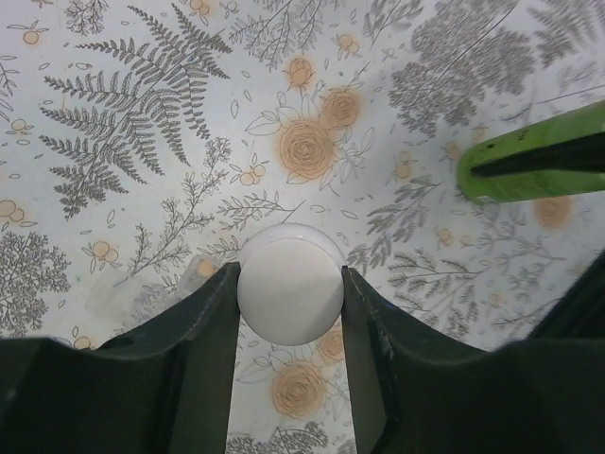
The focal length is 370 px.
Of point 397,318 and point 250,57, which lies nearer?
point 397,318

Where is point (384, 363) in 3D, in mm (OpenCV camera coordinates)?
(18, 28, 76)

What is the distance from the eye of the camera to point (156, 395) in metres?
0.058

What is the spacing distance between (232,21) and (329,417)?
289mm

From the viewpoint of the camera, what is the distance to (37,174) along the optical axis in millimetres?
228

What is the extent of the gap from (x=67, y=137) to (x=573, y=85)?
1.326 ft

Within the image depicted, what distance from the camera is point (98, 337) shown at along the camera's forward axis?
0.234 metres

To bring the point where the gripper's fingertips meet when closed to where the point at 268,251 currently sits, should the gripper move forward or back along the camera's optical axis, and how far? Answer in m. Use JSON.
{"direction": "back", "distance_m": 0.020}

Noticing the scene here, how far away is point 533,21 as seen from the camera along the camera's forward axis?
313 millimetres

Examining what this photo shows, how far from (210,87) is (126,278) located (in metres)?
0.139

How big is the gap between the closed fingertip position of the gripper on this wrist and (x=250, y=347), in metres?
0.126

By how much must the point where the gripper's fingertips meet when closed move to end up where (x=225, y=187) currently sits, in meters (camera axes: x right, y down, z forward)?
(-0.046, -0.047, 0.104)

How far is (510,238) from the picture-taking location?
30.4 centimetres

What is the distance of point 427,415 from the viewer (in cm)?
5.8

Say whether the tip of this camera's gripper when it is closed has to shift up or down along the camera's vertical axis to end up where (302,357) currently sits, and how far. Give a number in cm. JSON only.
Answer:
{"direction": "down", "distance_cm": 7.2}

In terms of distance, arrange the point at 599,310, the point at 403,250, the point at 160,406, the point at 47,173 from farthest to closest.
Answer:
1. the point at 599,310
2. the point at 403,250
3. the point at 47,173
4. the point at 160,406

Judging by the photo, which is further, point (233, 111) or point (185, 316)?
point (233, 111)

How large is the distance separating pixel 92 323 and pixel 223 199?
11.5cm

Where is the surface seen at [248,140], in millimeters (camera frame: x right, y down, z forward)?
(-33, -62, 258)

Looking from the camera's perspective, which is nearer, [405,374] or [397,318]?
[405,374]

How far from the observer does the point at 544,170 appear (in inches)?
8.57

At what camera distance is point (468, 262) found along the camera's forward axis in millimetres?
294

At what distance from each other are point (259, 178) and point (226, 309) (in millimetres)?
158

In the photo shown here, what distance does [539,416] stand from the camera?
34mm

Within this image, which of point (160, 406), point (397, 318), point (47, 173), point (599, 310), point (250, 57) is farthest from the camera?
point (599, 310)

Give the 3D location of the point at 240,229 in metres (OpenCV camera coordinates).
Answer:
(-0.037, -0.001, 0.255)

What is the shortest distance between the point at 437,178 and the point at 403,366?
0.831ft
